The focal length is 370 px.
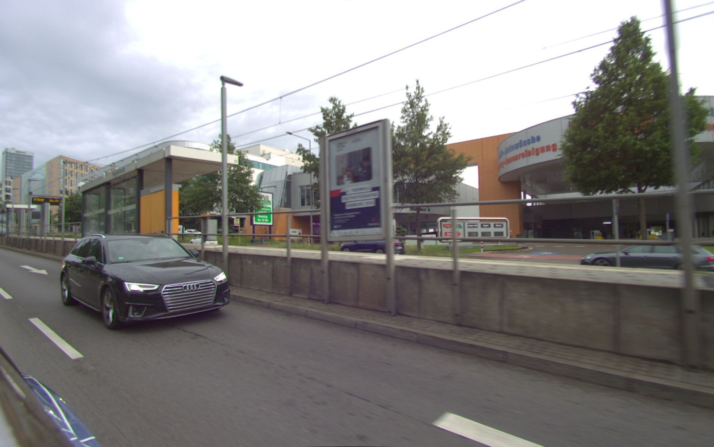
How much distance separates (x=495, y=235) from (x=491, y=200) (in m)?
0.43

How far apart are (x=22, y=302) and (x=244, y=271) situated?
4.57 metres

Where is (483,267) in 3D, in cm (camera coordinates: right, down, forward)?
(201, 67, 567)

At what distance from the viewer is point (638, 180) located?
20604 millimetres

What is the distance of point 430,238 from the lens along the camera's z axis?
17.5 ft

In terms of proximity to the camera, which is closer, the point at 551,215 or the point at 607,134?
the point at 607,134

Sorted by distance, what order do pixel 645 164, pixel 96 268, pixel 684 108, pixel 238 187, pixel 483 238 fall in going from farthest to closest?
pixel 238 187 → pixel 645 164 → pixel 96 268 → pixel 483 238 → pixel 684 108

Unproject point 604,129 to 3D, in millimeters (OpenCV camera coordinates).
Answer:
(14002, -4967, 20550)

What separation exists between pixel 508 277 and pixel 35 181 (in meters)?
34.6

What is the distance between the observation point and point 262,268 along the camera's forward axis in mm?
8032

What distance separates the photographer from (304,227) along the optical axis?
62842 mm

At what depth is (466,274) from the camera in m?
4.96

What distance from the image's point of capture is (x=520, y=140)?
49539 mm

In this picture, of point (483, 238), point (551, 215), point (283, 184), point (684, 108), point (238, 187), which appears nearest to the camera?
point (684, 108)

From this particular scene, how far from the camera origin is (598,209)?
65858mm

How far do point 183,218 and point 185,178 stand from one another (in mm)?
5490

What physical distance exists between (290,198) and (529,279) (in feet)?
190

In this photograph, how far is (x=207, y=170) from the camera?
44.7 feet

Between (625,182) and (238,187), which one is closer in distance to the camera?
(625,182)

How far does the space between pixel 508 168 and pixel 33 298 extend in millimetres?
53819

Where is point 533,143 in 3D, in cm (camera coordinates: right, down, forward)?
(2331, -969, 4741)

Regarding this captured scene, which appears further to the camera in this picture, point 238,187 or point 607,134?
point 238,187

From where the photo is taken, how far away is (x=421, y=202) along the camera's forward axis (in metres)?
5.40
